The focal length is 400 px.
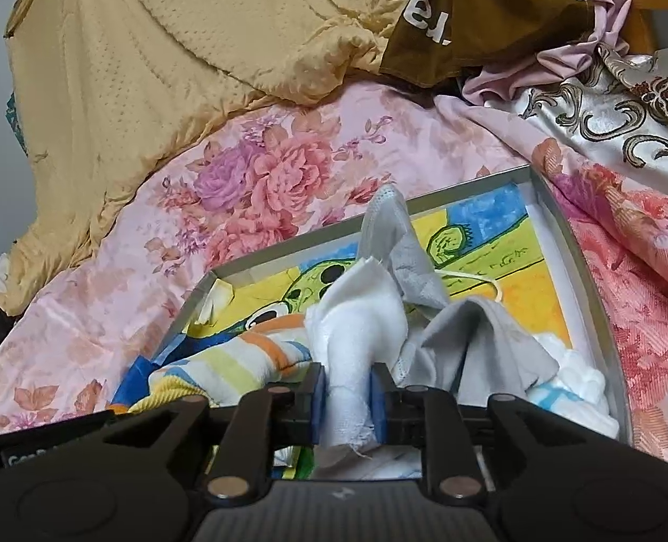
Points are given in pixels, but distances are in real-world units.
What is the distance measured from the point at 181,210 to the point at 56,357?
301 millimetres

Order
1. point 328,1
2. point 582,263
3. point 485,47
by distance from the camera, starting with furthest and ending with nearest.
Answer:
point 328,1 → point 485,47 → point 582,263

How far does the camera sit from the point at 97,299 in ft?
1.721

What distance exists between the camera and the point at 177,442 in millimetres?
66

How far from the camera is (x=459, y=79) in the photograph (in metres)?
0.467

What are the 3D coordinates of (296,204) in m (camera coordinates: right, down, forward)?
(-0.050, -0.090, 0.530)

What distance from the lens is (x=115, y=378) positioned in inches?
13.21

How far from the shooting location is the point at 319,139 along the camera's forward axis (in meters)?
0.570

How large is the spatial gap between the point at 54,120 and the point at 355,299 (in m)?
1.139

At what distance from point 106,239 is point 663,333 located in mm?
787

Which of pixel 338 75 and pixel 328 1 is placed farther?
pixel 328 1

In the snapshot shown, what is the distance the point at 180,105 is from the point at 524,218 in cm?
65.0

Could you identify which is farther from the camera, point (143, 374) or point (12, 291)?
point (12, 291)

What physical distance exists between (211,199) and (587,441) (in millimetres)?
598

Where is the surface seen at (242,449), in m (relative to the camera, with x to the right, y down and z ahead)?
(-0.017, 0.033, 0.067)

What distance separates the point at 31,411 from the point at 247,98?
59.0 cm

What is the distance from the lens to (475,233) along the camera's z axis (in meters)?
0.298

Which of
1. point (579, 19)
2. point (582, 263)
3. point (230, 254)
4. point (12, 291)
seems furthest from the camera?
point (12, 291)

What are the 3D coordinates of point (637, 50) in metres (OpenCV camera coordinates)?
(0.338, -0.252, 0.293)

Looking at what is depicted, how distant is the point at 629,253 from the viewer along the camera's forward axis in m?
0.197

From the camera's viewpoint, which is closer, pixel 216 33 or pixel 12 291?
pixel 12 291

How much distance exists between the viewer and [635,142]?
217 mm

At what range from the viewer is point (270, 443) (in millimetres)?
72
